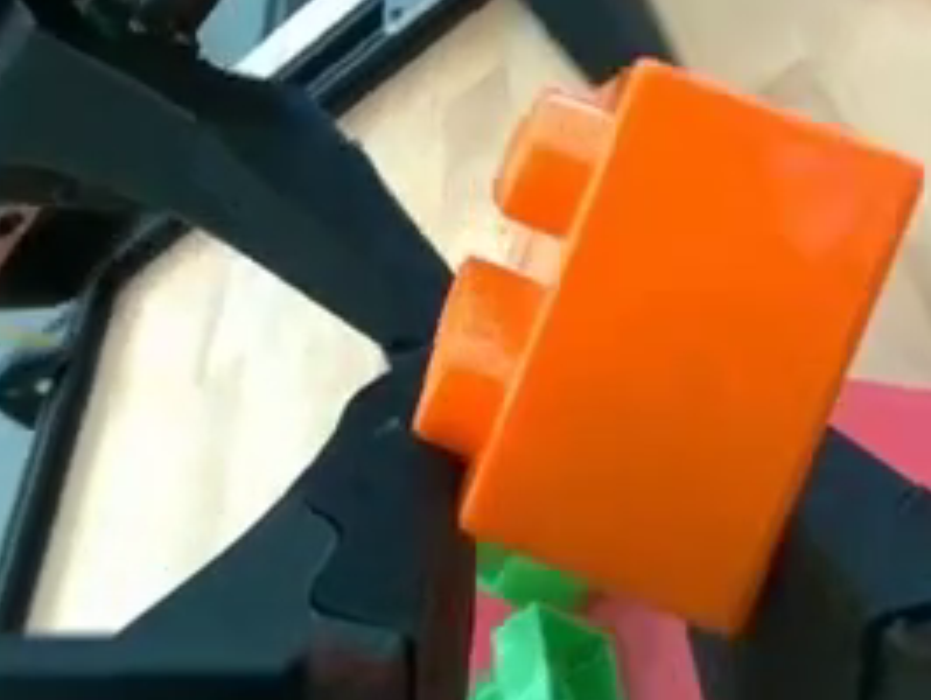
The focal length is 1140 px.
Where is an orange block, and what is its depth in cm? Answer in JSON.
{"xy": [659, 509], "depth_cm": 7.3}
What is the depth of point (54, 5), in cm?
17.0
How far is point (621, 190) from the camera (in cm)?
7.2
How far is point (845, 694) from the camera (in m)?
0.060
